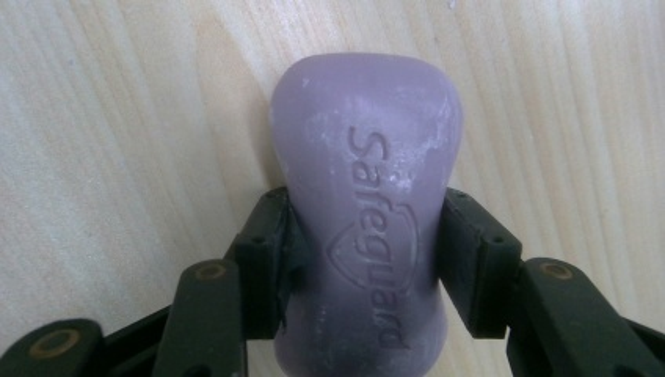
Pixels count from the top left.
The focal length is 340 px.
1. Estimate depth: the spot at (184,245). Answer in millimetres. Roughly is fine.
The depth is 109 mm.
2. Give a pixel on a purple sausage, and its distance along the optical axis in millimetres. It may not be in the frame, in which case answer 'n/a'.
n/a
